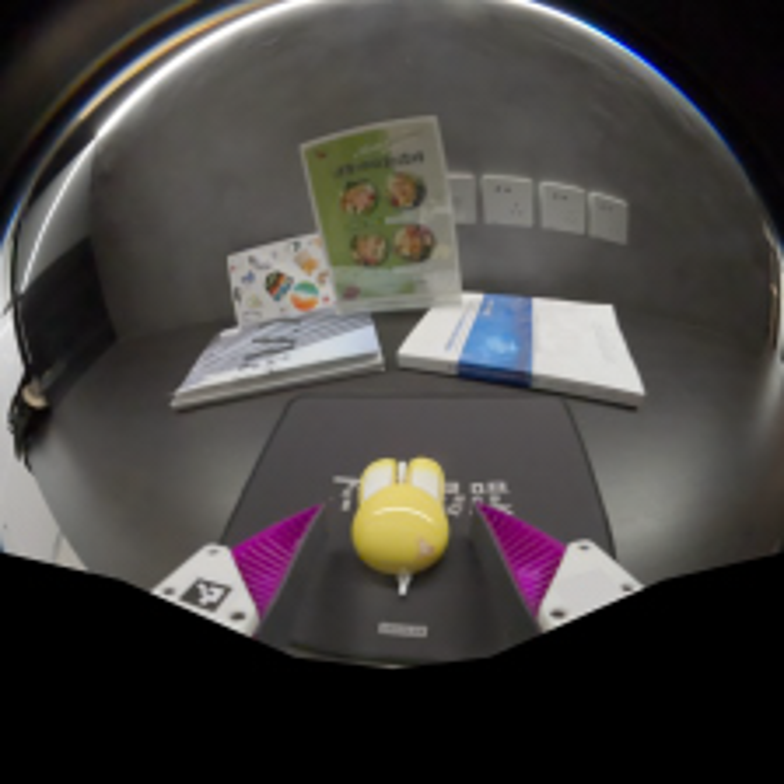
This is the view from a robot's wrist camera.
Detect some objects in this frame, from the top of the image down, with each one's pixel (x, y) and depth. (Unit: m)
1. white wall socket: [463, 187]; 0.414 m
2. green menu board: [379, 194]; 0.384 m
3. white wall socket: [505, 201]; 0.415 m
4. white wall socket: [561, 204]; 0.393 m
5. white wall socket: [607, 215]; 0.377 m
6. white patterned card: [292, 278]; 0.522 m
7. white and blue book: [579, 348]; 0.332 m
8. white and blue book: [239, 362]; 0.411 m
9. black mouse pad: [526, 460]; 0.236 m
10. yellow computer mouse: [400, 530]; 0.150 m

